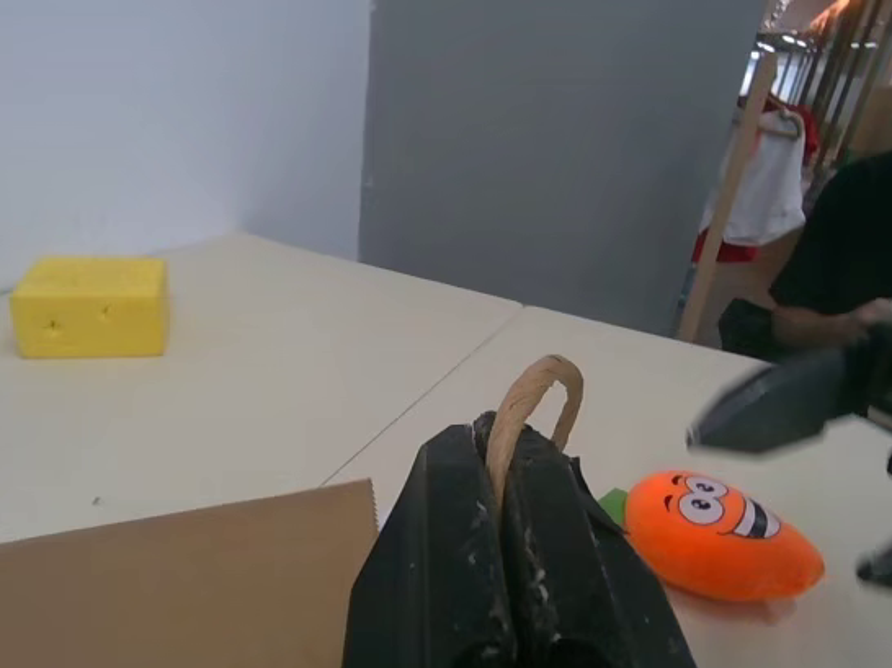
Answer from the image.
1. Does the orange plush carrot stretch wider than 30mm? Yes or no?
yes
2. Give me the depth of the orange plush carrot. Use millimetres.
298mm
